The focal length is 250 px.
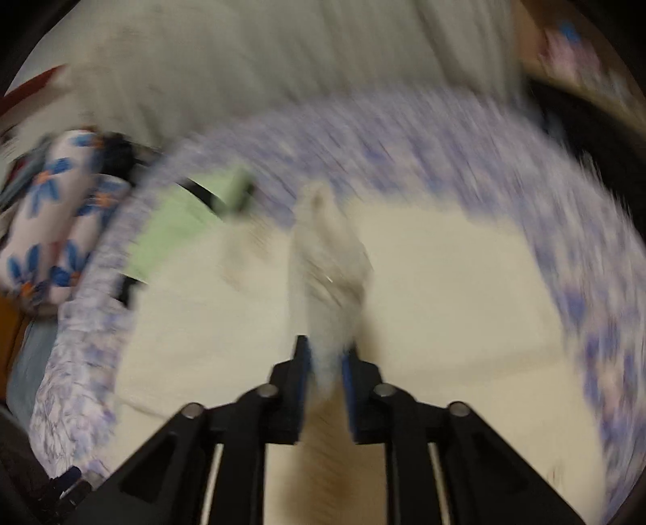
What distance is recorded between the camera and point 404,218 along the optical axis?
309 millimetres

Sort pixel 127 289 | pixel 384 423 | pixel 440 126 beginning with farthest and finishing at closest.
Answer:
1. pixel 440 126
2. pixel 127 289
3. pixel 384 423

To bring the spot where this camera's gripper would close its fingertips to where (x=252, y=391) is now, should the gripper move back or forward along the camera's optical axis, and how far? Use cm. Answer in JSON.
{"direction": "back", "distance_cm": 5.3}

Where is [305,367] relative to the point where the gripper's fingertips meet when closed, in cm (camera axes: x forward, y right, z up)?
(-2.9, -0.9, -0.1)

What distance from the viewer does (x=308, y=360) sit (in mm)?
109

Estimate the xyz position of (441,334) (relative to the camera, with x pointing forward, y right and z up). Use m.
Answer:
(0.203, 0.107, -0.052)

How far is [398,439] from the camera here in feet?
0.18

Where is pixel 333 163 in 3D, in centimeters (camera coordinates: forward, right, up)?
(45.5, 1.8, 22.6)

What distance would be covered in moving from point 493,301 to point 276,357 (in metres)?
0.22

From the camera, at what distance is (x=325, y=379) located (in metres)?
0.12

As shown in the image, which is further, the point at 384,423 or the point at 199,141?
the point at 199,141

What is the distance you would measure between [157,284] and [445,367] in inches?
15.07

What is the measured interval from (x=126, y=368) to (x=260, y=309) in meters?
0.21

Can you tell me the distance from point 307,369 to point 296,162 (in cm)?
48.2

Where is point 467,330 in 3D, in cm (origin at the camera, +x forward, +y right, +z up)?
(19.8, 13.3, -4.9)

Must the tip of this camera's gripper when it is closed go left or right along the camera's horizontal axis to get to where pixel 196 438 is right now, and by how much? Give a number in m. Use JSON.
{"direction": "left", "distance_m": 0.039}

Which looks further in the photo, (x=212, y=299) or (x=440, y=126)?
(x=440, y=126)

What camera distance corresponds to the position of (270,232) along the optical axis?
36.9 centimetres

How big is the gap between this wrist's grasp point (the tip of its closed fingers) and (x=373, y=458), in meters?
0.11

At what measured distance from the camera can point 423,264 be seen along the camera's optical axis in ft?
0.84

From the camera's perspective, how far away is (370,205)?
1.113 feet

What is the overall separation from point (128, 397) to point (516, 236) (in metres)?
0.57

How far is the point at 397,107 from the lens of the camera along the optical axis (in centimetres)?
62.2

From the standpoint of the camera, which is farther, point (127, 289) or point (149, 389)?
point (127, 289)

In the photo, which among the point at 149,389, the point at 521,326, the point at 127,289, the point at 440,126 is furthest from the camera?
the point at 440,126

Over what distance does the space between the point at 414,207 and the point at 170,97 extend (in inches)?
53.78

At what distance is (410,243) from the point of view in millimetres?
279
